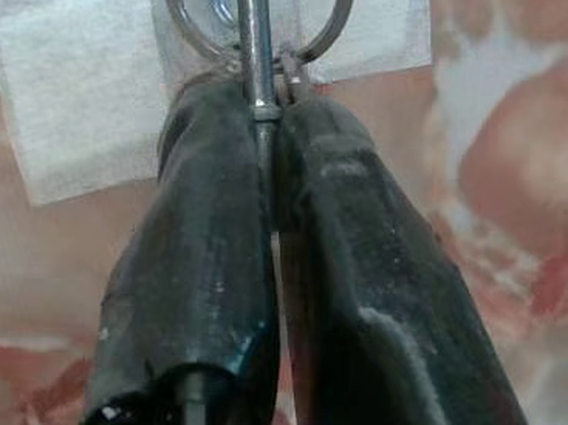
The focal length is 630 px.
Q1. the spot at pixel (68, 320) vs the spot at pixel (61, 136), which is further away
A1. The spot at pixel (68, 320)

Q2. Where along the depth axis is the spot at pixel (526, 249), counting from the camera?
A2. Approx. 0.196 meters

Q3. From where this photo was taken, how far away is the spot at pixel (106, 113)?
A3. Approx. 0.122 meters

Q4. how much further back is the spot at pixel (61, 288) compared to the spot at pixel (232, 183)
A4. Approx. 0.069 meters

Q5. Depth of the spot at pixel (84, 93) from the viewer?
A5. Approx. 0.118 meters

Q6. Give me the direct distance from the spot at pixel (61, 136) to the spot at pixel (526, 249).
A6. Approx. 0.142 meters

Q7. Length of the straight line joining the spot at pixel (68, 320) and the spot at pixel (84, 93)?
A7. Approx. 0.055 meters

